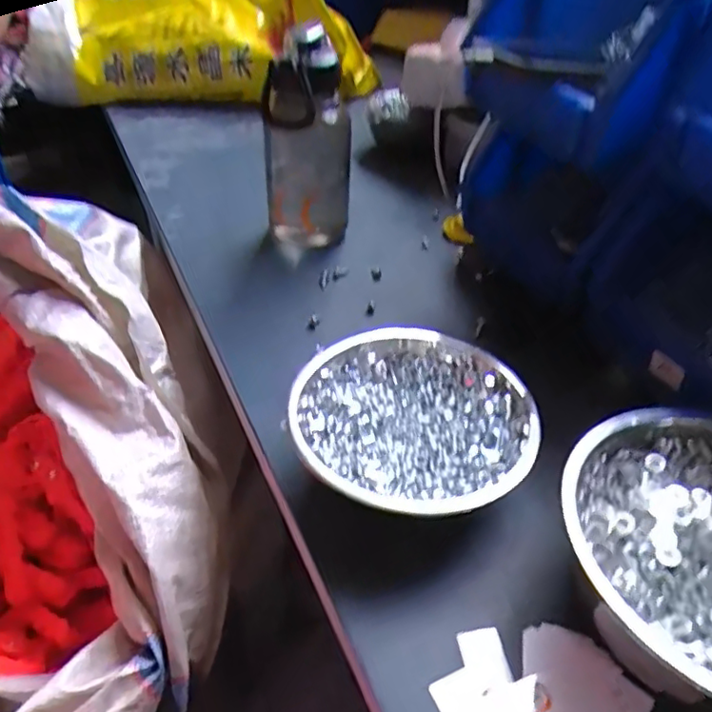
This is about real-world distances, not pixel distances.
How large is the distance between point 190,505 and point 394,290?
30.0 centimetres

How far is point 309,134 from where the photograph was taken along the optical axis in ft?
2.152

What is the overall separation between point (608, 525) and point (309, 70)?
0.523 meters

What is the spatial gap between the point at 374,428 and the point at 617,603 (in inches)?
7.15

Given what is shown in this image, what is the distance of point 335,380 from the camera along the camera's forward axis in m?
0.455

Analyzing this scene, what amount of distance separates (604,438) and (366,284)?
329 millimetres

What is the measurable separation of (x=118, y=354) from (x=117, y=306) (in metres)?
0.054

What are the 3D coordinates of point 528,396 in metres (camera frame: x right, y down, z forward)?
(0.121, 0.028, 0.421)

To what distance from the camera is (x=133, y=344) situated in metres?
0.570

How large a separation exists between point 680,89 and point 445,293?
295 mm

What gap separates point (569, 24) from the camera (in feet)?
2.016

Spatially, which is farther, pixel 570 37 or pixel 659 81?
pixel 570 37

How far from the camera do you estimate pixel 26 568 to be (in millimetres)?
633

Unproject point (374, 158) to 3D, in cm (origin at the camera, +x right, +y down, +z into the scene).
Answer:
(2.8, -30.2, 92.0)

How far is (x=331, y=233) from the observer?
0.705 meters

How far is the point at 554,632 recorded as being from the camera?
353 millimetres

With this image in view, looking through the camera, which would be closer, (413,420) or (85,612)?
(413,420)

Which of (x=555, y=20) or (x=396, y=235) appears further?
(x=396, y=235)

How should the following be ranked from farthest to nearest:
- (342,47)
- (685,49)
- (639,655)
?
1. (342,47)
2. (685,49)
3. (639,655)

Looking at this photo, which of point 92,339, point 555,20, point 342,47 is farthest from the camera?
point 342,47

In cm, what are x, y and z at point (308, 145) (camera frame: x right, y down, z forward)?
(-5.2, -23.1, 65.9)

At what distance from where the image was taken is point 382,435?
16.29 inches

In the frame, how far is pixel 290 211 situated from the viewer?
0.726m
